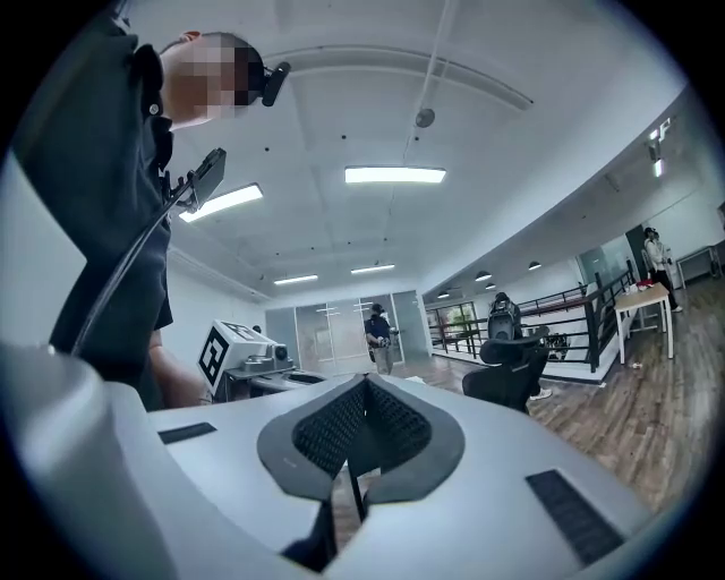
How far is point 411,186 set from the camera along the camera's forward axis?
8.719 ft

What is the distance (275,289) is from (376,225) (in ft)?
12.227

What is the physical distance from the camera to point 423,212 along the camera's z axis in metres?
3.332

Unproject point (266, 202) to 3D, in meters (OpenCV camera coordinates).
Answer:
(-1.679, -1.506, 2.523)

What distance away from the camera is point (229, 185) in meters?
1.969

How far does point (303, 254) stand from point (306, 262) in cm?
48.8

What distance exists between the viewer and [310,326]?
4.972 metres

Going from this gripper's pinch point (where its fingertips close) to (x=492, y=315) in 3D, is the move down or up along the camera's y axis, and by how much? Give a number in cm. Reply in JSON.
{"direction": "down", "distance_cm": 25.4}

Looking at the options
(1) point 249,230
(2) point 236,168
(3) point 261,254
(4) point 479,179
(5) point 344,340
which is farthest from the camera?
(5) point 344,340

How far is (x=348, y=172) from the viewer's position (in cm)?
150.5

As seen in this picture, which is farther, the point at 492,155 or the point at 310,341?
the point at 310,341

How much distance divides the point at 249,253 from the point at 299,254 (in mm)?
1309

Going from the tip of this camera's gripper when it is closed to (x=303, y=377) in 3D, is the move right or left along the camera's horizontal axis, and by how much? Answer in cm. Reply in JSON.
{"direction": "left", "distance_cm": 8.3}

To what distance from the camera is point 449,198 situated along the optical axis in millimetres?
2940

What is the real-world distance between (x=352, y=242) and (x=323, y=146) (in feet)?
8.361

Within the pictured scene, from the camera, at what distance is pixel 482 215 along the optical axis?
2572 millimetres

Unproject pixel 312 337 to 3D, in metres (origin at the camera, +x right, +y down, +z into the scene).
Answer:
(-1.568, 1.435, 4.915)

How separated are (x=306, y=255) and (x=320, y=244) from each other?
66.0cm

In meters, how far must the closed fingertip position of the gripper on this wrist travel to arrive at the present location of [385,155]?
2.809

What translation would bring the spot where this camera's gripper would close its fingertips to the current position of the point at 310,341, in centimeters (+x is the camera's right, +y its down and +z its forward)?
(-159.5, 151.7, 478.2)

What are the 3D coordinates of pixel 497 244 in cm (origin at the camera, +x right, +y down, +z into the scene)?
(218.2, -74.1, 232.3)

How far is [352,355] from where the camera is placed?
15.758 feet

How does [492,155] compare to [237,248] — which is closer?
[492,155]

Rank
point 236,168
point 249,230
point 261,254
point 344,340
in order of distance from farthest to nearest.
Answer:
point 344,340 > point 261,254 > point 249,230 > point 236,168

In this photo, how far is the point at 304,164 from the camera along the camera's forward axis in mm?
2033

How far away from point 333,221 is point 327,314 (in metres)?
2.766

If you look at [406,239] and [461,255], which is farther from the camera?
[406,239]
